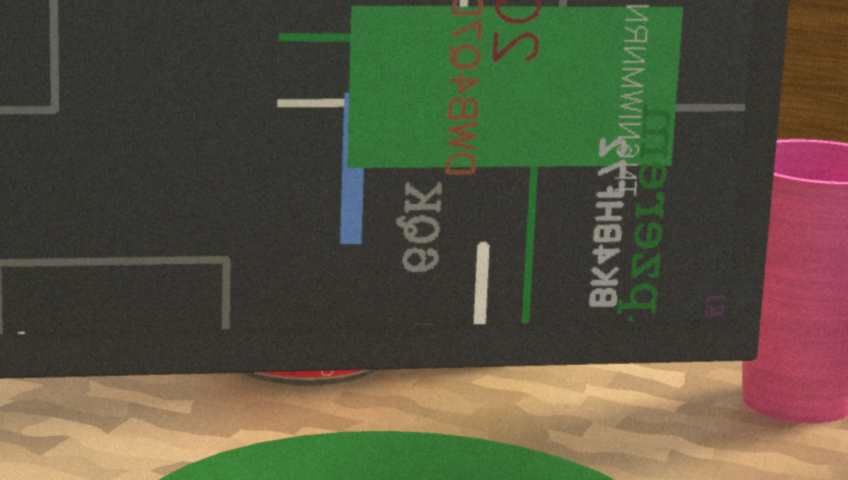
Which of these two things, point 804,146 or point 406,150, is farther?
point 804,146

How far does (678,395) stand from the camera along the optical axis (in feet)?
2.982

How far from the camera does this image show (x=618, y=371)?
3.060 feet

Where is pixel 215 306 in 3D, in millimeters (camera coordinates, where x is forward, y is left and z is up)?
(524, 50, -16)

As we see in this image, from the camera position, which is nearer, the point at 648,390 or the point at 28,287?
the point at 28,287

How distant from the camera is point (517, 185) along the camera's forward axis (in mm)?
527

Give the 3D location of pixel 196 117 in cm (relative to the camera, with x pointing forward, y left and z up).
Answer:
(50.9, 5.3, 2.9)

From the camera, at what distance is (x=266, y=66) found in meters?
0.508

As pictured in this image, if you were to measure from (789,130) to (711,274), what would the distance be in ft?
4.310

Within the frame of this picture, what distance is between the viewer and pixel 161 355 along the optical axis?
526mm

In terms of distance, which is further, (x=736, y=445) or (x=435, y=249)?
(x=736, y=445)

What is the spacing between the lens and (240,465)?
0.783m

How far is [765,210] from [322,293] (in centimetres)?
11.1

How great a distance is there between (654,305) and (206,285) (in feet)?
0.365

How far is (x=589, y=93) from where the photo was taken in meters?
0.523

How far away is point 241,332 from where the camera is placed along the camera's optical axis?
0.528m

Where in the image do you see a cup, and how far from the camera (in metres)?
(804,289), 0.863 metres

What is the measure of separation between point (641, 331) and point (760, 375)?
35.3cm
